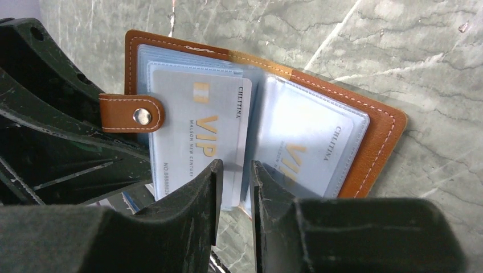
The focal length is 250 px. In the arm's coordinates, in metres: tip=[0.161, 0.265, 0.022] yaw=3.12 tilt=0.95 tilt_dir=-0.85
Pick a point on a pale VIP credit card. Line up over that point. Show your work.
Pale VIP credit card: at (193, 136)
Going straight down, the gripper lands at: (240, 164)
Offset right in the picture ~ -0.018 m
Offset up in the picture ~ 0.019 m
Picture right, in the arm's axes = (cos(yaw), sin(yaw)) = (cos(3.12), sin(3.12)) = (-1.000, 0.022)
Picture up, in the arm's axes = (-sin(yaw), cos(yaw)) = (-0.022, -1.000)
Move = offset right * picture right + offset up * picture up = -0.018 * (-1.000, 0.022) + 0.019 * (-0.022, -1.000) = (0.018, -0.019) m
Target = tip + move = (0.161, 0.265) + (0.018, -0.019) = (0.179, 0.246) m
Length of the move = sqrt(0.018**2 + (-0.019)**2) = 0.026 m
Already lined up (within 0.02 m)? 0.026 >= 0.02, so no
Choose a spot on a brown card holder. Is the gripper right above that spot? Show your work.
Brown card holder: at (376, 141)
Going straight down, the gripper lands at: (240, 164)
Offset right in the picture ~ 0.072 m
Offset up in the picture ~ 0.026 m
Picture right, in the arm's axes = (cos(yaw), sin(yaw)) = (cos(3.12), sin(3.12)) = (-1.000, 0.022)
Picture up, in the arm's axes = (-sin(yaw), cos(yaw)) = (-0.022, -1.000)
Move = offset right * picture right + offset up * picture up = 0.072 * (-1.000, 0.022) + 0.026 * (-0.022, -1.000) = (-0.073, -0.024) m
Target = tip + move = (0.161, 0.265) + (-0.073, -0.024) = (0.088, 0.241) m
Length of the move = sqrt((-0.073)**2 + (-0.024)**2) = 0.077 m
Lined up (within 0.02 m)? 0.077 >= 0.02, so no
